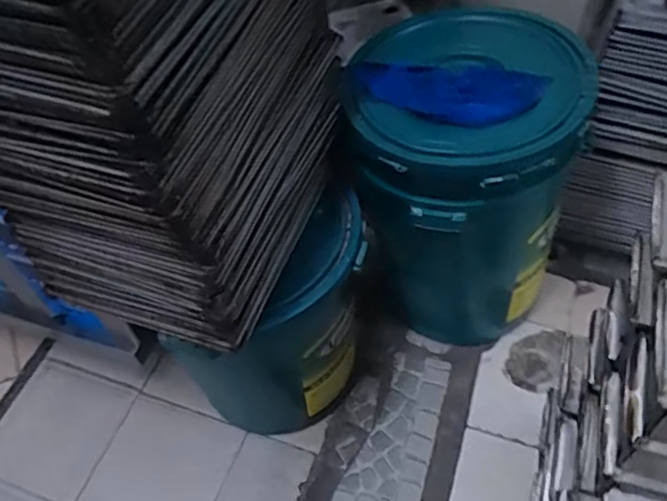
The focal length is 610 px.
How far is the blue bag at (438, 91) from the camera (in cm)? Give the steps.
Endpoints: (349, 78), (549, 85)
True size ≈ 35.4 cm
Apparent size = √((549 - 349)² + (85 - 78)²) = 200 px
Depth = focal length × true size / apparent size = 610 × 35.4 / 200 = 108.0 cm
